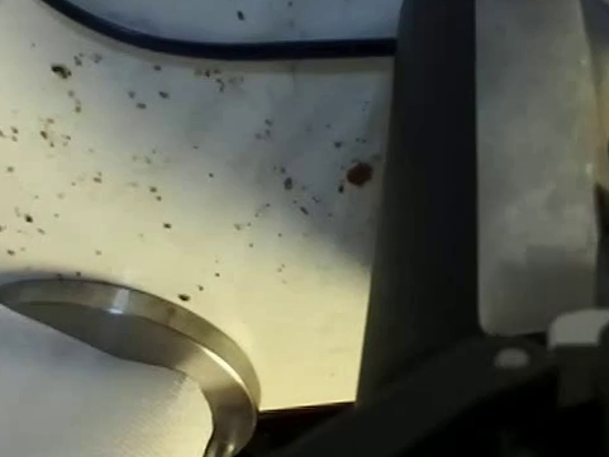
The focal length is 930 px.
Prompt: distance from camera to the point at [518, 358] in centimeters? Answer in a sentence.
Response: The distance between the camera and the point at [518, 358] comes out to 11.8 centimeters.

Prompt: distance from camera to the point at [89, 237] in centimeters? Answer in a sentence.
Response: The distance between the camera and the point at [89, 237] comes out to 45.6 centimeters.

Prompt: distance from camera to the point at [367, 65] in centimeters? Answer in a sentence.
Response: The distance between the camera and the point at [367, 65] comes out to 35.8 centimeters.

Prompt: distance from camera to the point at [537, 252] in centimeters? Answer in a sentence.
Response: The distance between the camera and the point at [537, 252] comes out to 18.6 centimeters.

